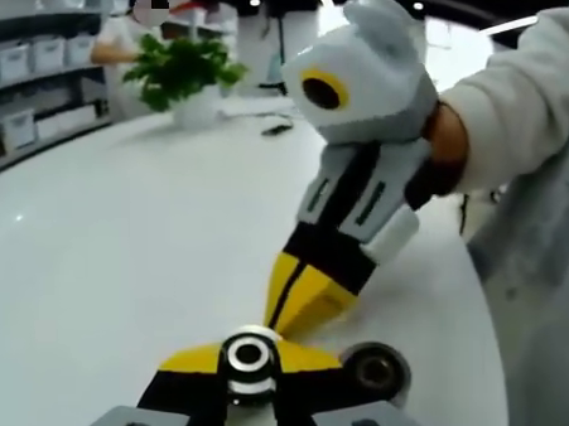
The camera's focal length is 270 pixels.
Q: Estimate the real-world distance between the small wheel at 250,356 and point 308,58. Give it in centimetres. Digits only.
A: 14.9
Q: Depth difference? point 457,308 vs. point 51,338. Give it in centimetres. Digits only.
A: 4.7
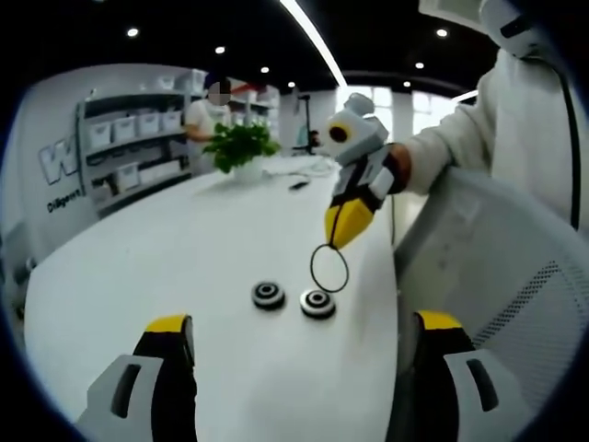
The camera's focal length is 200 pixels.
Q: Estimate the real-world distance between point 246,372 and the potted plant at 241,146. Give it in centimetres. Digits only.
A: 82.4
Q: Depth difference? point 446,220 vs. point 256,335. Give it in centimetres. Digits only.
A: 4.8
